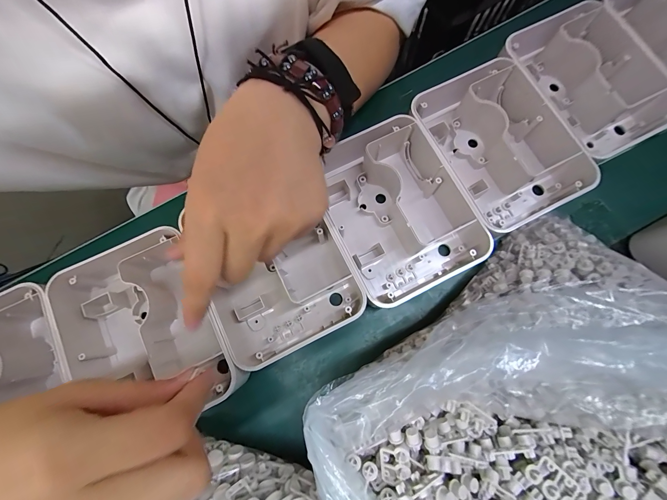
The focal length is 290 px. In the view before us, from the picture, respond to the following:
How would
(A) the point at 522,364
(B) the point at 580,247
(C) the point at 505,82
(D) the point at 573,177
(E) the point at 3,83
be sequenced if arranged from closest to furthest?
(A) the point at 522,364
(E) the point at 3,83
(B) the point at 580,247
(D) the point at 573,177
(C) the point at 505,82

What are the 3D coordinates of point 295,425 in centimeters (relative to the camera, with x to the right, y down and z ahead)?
(-2.8, 13.0, 21.8)

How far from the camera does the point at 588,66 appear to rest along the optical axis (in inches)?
9.34

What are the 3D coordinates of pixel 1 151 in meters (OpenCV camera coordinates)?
(-0.190, -0.057, 0.168)

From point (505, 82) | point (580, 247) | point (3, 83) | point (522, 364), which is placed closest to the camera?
point (522, 364)

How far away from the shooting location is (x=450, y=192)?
22.5 cm

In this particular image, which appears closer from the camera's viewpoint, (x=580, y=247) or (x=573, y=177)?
(x=580, y=247)

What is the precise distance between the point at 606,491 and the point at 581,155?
0.682 ft

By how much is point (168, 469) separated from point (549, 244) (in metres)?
0.249

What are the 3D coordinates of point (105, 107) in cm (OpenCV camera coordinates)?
(-14.2, -8.9, 18.3)

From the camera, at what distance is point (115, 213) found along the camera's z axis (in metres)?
1.135

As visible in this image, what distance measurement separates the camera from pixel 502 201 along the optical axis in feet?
0.811

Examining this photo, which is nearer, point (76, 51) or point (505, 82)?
point (76, 51)

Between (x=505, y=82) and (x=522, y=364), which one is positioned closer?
(x=522, y=364)

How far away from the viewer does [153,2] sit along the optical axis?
0.166m

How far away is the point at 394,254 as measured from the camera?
0.242 meters

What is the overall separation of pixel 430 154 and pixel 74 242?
1285 millimetres

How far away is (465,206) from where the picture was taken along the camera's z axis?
0.215m

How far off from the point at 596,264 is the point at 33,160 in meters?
0.350

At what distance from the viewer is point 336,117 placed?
179 mm

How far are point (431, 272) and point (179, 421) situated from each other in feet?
0.632

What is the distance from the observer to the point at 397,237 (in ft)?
0.802
